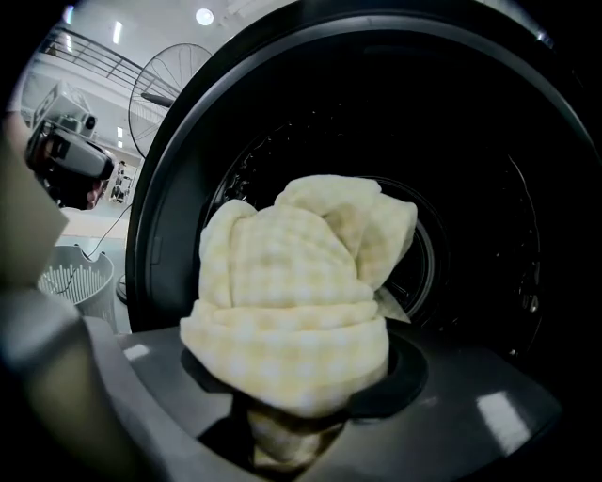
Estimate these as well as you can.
The z-distance from the camera to the spot at (229, 179) is 0.27 m.
From the lens, the spot at (228, 175) is about 0.26 m away.
By my estimate, the spot at (213, 201) is 0.26 m from the camera.
As the crow flies, the spot at (423, 289) to the spot at (229, 179) is 0.63 m.
The spot at (230, 184) sits 0.27 m from the camera.
The camera sees the spot at (205, 197) at a depth of 0.24 m.
